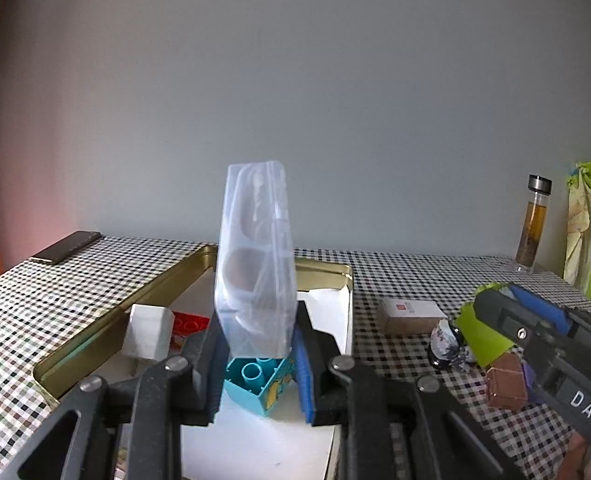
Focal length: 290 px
how much further is point x=358, y=33 than point x=258, y=451 from the cam
[cm]
Answer: 27.6
When you look at this photo, can you tell me which of the two, point x=372, y=295 or point x=77, y=356, is positioned farther away from the camera that took it?
Answer: point x=372, y=295
Tell me the distance between the camera and point x=57, y=58. [cm]
Answer: 38.0
Depth estimate for point x=309, y=67, please. [cm]
Answer: 43.9
How far away from the viewer does point x=130, y=34 sit in cm?
Answer: 39.1
